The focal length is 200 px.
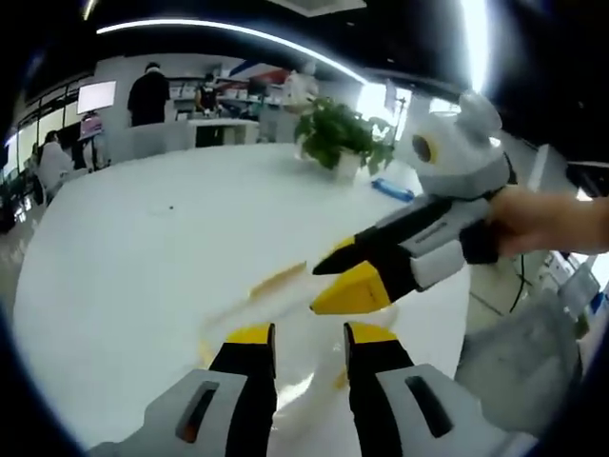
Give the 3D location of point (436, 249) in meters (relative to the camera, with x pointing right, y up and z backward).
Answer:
(0.071, -0.012, -0.098)

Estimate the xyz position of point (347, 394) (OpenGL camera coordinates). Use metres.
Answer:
(0.039, -0.169, -0.153)

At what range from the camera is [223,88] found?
124.28 inches

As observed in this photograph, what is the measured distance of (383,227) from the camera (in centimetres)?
16.8

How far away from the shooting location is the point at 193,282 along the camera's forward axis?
0.236 metres

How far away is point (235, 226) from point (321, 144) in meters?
0.453

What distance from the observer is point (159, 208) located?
14.16 inches

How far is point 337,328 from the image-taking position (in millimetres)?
225

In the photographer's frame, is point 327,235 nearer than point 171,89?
Yes

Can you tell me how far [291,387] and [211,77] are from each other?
466.9 centimetres

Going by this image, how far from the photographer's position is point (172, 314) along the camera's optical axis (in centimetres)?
18.5

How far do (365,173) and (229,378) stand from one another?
992 mm

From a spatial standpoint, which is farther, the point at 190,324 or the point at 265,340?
the point at 190,324

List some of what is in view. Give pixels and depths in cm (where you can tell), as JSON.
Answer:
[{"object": "white worktop", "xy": [143, 248], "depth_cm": 25.5}, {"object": "yellow latch", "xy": [278, 279]}, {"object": "potted plant", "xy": [338, 133], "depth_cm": 60.3}, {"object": "clear container", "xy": [285, 324]}]

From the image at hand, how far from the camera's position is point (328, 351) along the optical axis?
7.73 inches

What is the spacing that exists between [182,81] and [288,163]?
152.13 inches

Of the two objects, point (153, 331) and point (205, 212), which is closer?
point (153, 331)

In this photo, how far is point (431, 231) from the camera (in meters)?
0.110
